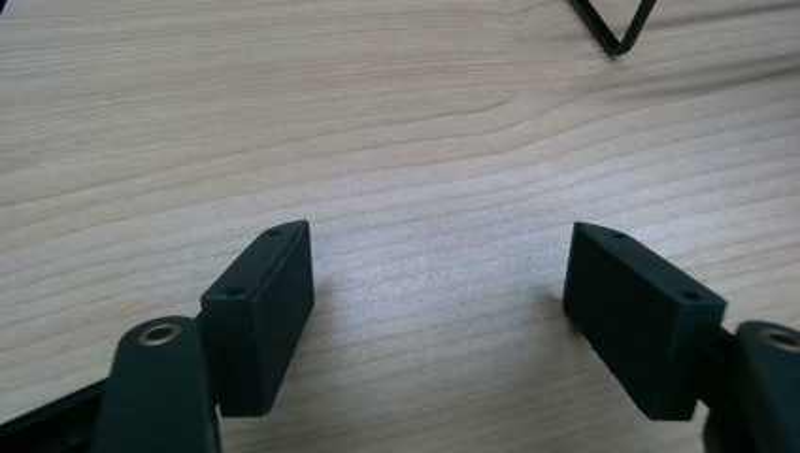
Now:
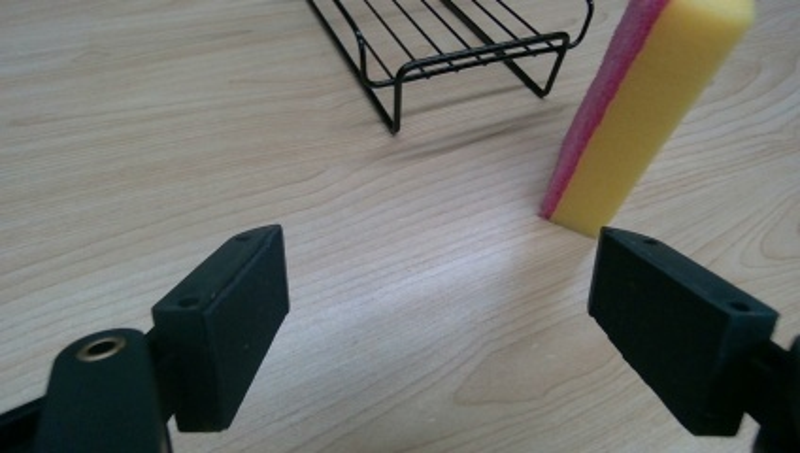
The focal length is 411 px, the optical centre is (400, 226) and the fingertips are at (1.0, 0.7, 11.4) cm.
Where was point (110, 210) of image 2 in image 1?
[204, 122]
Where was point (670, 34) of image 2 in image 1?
out of view
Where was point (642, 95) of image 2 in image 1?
out of view
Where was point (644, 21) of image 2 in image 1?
out of view
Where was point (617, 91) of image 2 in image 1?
out of view
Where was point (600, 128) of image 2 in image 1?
out of view
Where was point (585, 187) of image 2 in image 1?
out of view
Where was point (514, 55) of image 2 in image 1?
out of view
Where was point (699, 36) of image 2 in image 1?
out of view
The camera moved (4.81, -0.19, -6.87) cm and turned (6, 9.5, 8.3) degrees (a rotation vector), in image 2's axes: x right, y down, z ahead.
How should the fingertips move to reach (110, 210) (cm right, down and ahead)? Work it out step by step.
In image 1: (204, 122)
Lens distortion: small
With the camera's turn undone = (204, 122) rotated by (-6, -9.5, -8.3) degrees = (106, 195)
Disparity in y = 195 - 210 = -15 px
Pixels from centre = 195 - 226 = -31 px
Depth = (focal length * move down - pixels from centre * move ahead) / disparity = (411 * (-0.19) - (-31) * (-6.87)) / (-15) = (-78.09 - 212.97) / (-15) = -291.06 / (-15) = 19.4 cm
Right of the camera = (x - centre x) * depth / focal length = (110 - 400) * 19.4 / 411 = -13.7 cm
Down from the camera = (y - centre y) * depth / focal length = (210 - 226) * 19.4 / 411 = -0.8 cm
Offset = (right, down, depth) - fingertips = (-13.7, -0.8, 19.4) - (1.0, 0.7, 11.4) = (-14.7, -1.5, 8.0) cm
Between the fingers? no
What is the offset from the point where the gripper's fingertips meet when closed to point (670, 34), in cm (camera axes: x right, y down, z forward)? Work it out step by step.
In image 1: out of view, so can't triangulate
Depth: about 12.5 cm
Right of the camera = (x - centre x) * depth / focal length = (670 - 400) * 12.5 / 411 = 8.2 cm
Down from the camera = (y - centre y) * depth / focal length = (34 - 226) * 12.5 / 411 = -5.8 cm
Offset = (right, down, depth) - fingertips = (8.2, -5.8, 12.5) - (1.0, 0.7, 11.4) = (7.2, -6.5, 1.1) cm
Between the fingers? no
